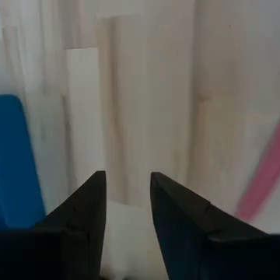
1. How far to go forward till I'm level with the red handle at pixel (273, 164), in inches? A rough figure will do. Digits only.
4
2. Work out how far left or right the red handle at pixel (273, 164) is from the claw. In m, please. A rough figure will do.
right by 0.12
